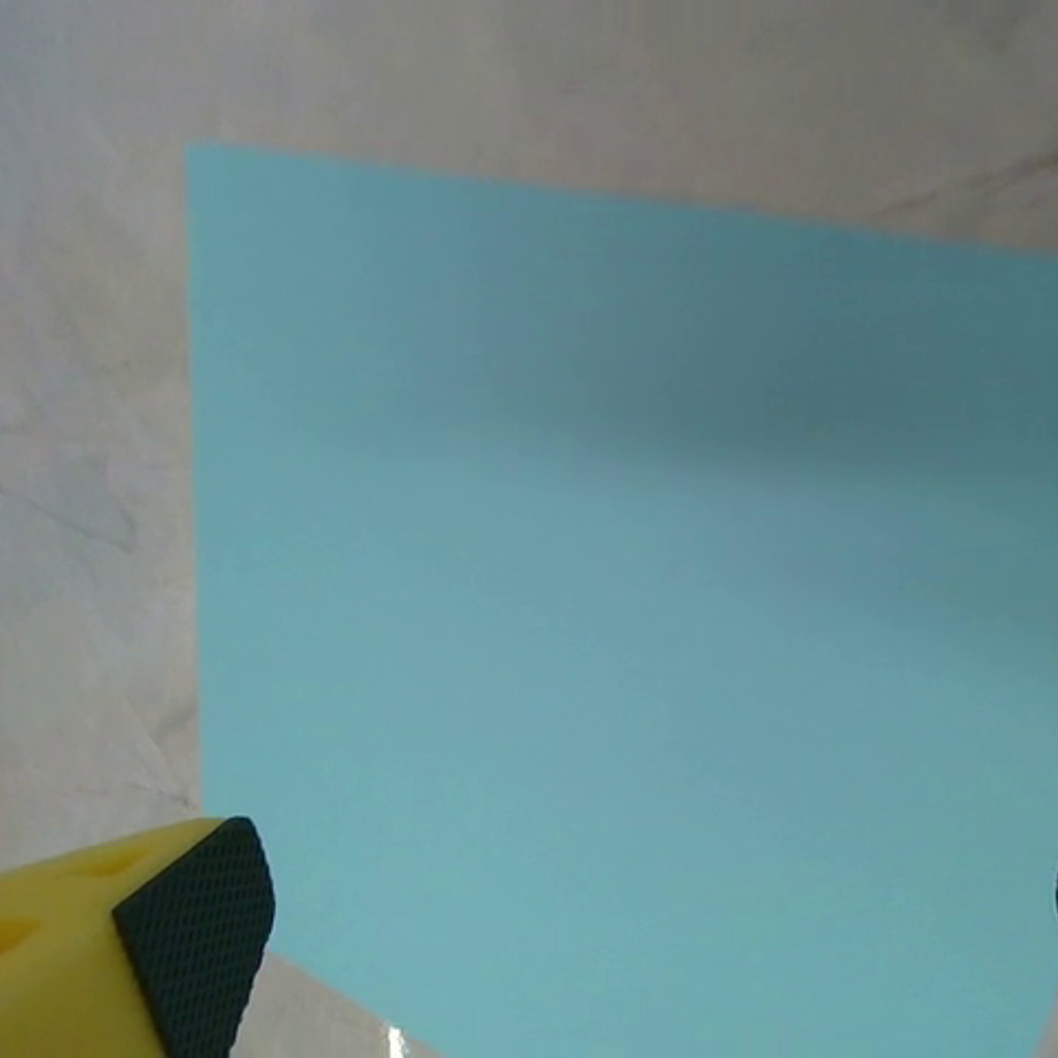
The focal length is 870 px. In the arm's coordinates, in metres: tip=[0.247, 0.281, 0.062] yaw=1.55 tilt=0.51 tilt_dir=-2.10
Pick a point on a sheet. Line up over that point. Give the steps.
Sheet: pixel (704, 574)
Going straight down, the gripper lands at: (803, 685)
Gap right in the picture ≈ -0.017 m
Gap up in the picture ≈ 0.017 m
Picture right, in the arm's axes = (cos(yaw), sin(yaw)) = (cos(1.55), sin(1.55)) = (0.021, 1.000)
Picture up, in the arm's axes = (-sin(yaw), cos(yaw)) = (-1.000, 0.021)
Move = gap right × picture right + gap up × picture up = -0.017 × (0.021, 1.000) + 0.017 × (-1.000, 0.021) = (-0.017, -0.017) m
New position = tip + move = (0.247, 0.281) + (-0.017, -0.017) = (0.230, 0.264) m
Length of the move = √((-0.017)² + (-0.017)²) = 0.024 m
Lined up to begin with (within 0.02 m)? 0.024 ≥ 0.02, so no
